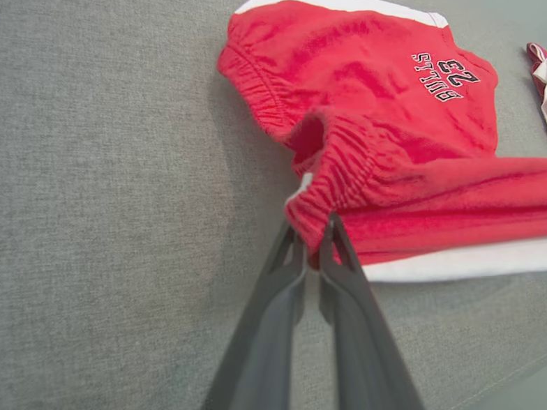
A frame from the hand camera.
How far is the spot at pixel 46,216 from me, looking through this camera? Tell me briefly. The spot at pixel 46,216 sits 0.156 m from the camera.
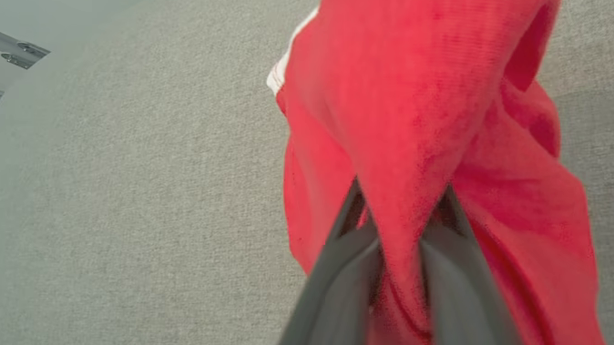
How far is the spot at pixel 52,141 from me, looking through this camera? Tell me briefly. The spot at pixel 52,141 sits 0.470 m from the camera.
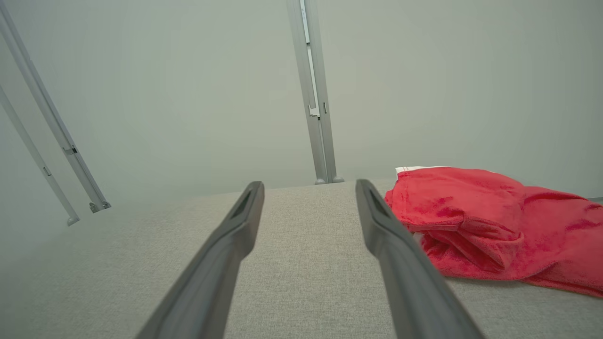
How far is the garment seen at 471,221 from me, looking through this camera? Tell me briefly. The garment seen at 471,221 sits 0.224 m from the camera.
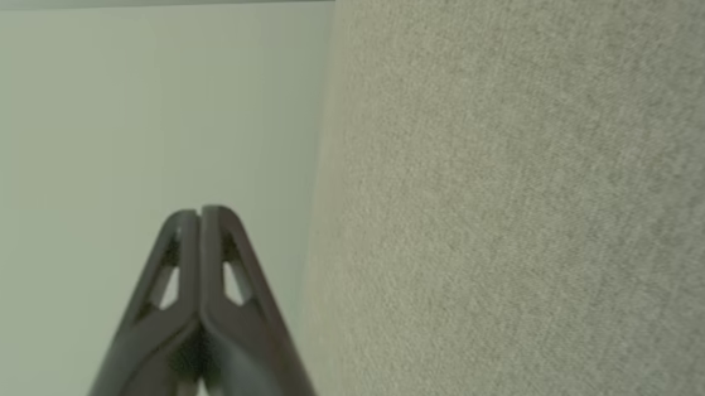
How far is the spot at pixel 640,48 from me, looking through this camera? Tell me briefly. The spot at pixel 640,48 sits 0.175 m from the camera.
